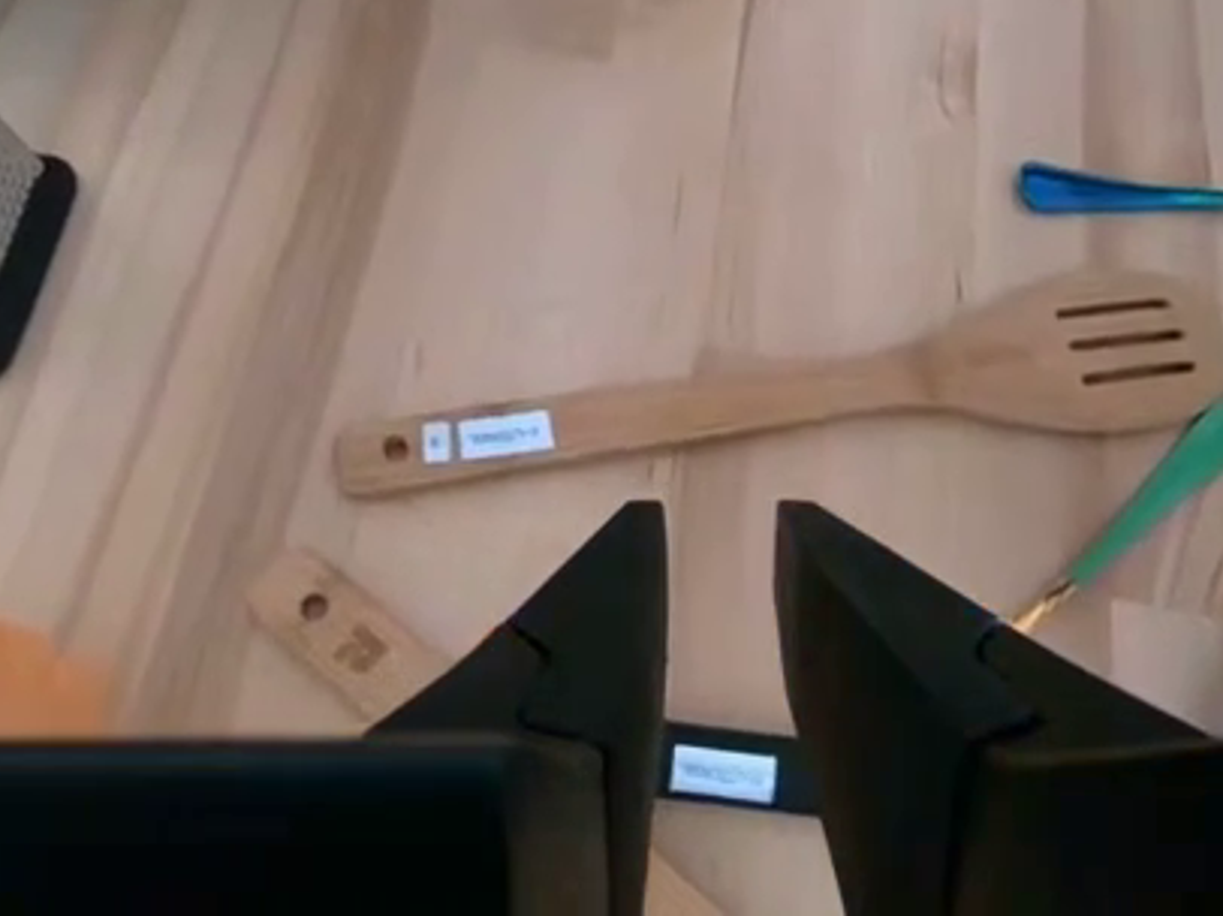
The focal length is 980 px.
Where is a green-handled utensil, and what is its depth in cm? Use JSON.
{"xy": [1218, 438], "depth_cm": 33.0}
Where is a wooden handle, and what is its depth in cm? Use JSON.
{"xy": [450, 447], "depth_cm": 29.1}
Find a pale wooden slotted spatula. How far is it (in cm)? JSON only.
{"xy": [1091, 354], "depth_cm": 33.4}
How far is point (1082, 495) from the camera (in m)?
0.32
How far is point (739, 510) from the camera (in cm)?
30.3
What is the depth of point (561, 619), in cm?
7.5
